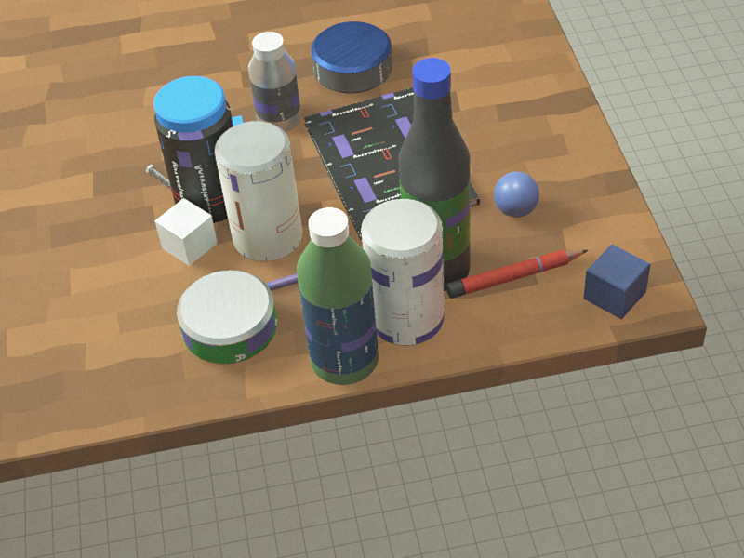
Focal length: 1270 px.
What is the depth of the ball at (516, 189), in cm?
115.7
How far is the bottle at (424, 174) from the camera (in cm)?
106.8
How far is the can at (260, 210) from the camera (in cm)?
119.7
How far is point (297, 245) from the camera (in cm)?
118.3
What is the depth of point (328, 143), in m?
1.270
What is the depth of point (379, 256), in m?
1.022
